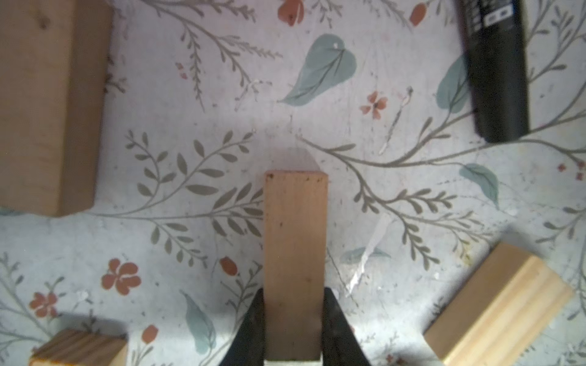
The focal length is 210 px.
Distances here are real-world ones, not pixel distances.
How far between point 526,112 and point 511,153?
2.2 centimetres

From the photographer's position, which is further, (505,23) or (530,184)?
(530,184)

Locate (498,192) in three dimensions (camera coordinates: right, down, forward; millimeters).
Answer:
(97, 4, 97)

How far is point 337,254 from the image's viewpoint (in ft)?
0.32

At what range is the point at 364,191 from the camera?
0.09 m

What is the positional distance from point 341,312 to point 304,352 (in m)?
0.03

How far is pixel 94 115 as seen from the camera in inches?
3.14

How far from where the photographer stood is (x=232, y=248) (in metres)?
0.09

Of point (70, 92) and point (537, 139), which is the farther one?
point (537, 139)

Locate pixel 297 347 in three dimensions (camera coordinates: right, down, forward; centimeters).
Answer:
(0.2, 6.4, 8.6)

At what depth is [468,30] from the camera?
3.23 inches

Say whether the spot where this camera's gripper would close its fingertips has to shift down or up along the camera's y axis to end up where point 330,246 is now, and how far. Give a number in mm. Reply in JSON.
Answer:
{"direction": "up", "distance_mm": 23}

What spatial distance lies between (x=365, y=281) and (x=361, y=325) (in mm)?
22

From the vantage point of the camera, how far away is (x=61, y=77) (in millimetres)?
70

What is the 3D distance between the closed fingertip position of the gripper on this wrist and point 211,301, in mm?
38

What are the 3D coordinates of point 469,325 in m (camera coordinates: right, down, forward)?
(0.078, 0.059, 0.091)

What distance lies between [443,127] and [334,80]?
2.06 inches

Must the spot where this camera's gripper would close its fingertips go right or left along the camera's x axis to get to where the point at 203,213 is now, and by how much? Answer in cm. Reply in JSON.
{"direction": "left", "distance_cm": 3.9}

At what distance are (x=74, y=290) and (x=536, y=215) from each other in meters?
0.22

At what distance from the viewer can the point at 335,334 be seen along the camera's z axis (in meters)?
0.07

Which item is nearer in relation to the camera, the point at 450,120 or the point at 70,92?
the point at 70,92

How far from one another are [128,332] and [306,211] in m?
0.10

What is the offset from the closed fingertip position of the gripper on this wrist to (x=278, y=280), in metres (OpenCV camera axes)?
(-0.005, -0.015, -0.012)

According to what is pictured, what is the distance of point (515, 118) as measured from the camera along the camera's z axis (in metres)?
0.08

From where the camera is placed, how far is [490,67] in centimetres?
7.9
